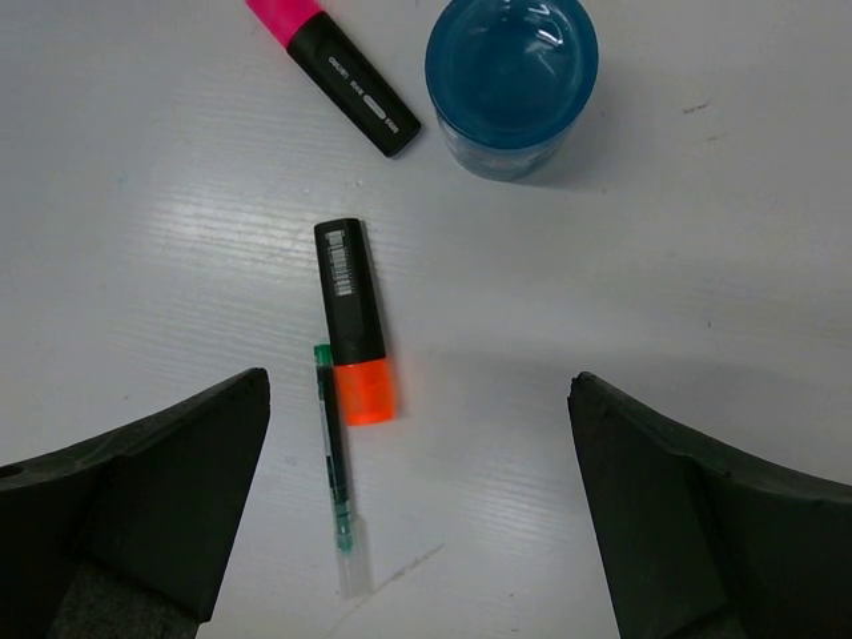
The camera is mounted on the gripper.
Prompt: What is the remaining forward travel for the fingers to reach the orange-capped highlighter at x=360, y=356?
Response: around 0.071 m

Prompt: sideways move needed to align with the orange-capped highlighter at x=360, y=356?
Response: 0.034 m to the left

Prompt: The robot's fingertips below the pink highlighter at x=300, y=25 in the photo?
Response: yes

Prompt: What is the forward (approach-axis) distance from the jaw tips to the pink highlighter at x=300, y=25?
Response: around 0.185 m

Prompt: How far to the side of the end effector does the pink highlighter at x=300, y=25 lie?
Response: 0.062 m to the left

